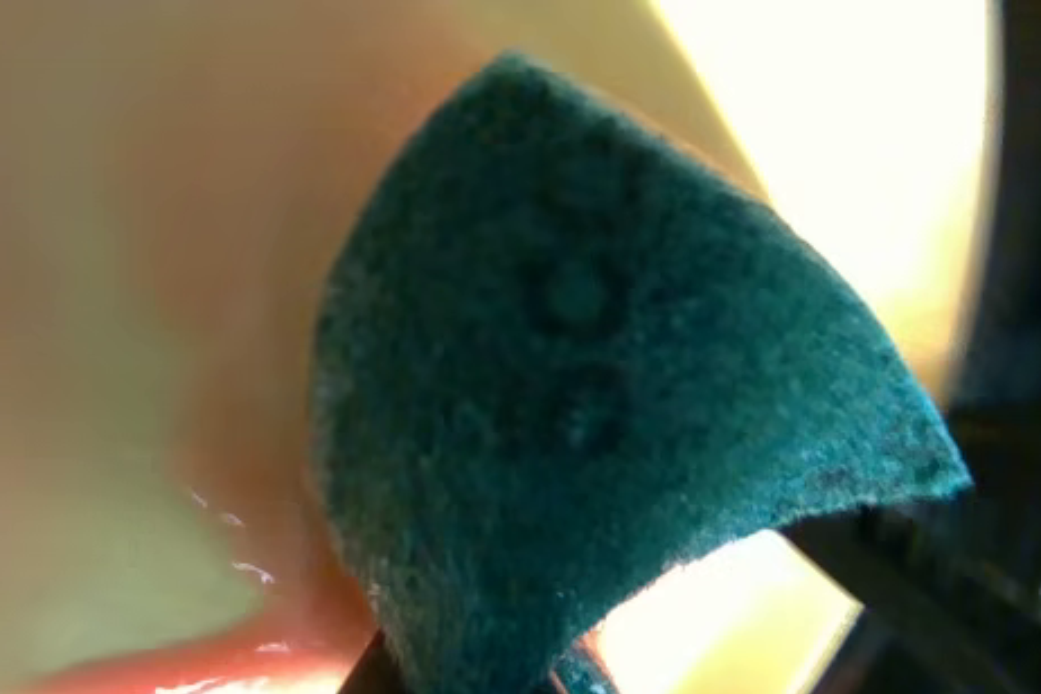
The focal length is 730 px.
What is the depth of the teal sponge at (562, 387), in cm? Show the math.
True size: about 6.7 cm
Edges: (337, 538), (792, 233)
Size in pixels = sqrt((792 - 337)^2 + (538 - 233)^2) = 548 px
Depth = focal length * true size / size in pixels = 730 * 6.7 / 548 = 8.9 cm
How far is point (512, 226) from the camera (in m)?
0.08
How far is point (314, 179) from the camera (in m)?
0.08
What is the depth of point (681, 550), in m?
0.09
